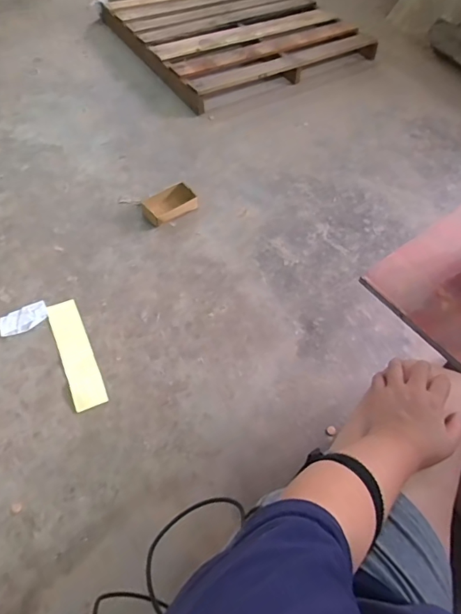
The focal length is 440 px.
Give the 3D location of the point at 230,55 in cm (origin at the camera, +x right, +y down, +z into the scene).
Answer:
(0.0, -114.9, 188.0)

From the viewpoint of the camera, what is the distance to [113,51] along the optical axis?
1989 millimetres

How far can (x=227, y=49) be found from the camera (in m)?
1.921

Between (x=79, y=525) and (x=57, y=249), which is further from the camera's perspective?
(x=57, y=249)

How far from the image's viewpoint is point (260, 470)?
1.046m

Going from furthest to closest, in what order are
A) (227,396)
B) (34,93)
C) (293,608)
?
1. (34,93)
2. (227,396)
3. (293,608)

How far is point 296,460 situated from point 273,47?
181.1 cm

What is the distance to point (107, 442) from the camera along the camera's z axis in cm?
108.2

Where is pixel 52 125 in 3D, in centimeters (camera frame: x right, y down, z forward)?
(-69.6, -71.9, 170.2)

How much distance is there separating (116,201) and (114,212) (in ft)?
0.148

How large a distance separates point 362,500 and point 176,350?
2.954 ft

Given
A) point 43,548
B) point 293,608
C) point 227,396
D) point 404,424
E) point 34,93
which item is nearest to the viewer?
point 293,608

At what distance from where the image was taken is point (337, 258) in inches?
54.13

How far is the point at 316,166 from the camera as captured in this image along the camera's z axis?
66.44 inches

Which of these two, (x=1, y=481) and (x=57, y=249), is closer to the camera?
(x=1, y=481)

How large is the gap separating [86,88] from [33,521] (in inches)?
64.65

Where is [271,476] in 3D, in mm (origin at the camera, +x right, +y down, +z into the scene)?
(97, 381, 1039)

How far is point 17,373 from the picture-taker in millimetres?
1172

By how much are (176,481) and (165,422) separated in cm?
13.6

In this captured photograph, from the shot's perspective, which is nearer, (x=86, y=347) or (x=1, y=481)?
(x=1, y=481)

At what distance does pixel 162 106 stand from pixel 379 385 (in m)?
1.644

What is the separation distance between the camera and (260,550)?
24.3cm

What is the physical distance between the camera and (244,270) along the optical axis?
1.348m
